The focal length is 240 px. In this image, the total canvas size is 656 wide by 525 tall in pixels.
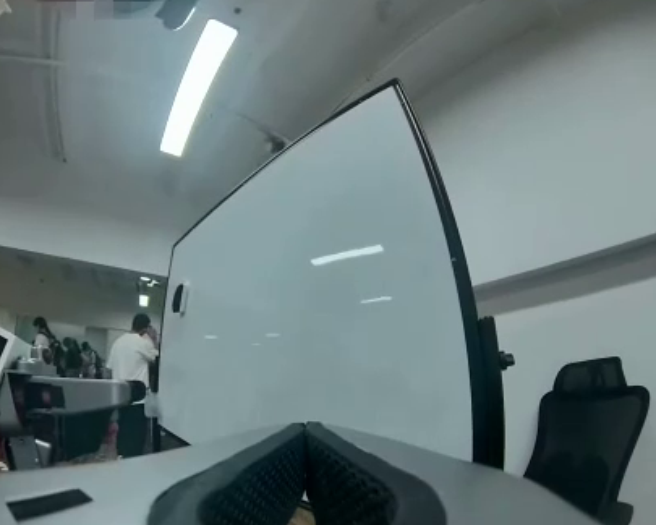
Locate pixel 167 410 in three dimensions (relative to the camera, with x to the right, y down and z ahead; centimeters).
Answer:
(-65.2, 58.8, 75.2)

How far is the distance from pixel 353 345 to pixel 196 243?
2.772ft

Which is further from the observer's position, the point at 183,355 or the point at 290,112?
the point at 290,112

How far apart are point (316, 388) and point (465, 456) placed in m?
0.275

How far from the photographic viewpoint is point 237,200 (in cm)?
82.6

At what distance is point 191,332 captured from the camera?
0.768 meters

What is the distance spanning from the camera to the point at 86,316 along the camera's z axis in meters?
3.625

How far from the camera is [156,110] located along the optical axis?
75.94 inches

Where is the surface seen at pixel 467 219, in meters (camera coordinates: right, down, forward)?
(0.874, -0.288, 1.466)

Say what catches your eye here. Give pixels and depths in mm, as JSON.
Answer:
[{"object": "board", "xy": [321, 328], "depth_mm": 458}]

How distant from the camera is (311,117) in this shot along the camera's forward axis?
2.290 m

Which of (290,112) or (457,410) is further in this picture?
(290,112)

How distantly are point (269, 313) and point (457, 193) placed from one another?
1.523 m

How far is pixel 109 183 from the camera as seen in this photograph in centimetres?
243.0

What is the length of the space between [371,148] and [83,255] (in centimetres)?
329.7

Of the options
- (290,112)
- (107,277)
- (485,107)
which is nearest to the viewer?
(485,107)

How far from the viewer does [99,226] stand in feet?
7.457

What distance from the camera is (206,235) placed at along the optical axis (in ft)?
2.976
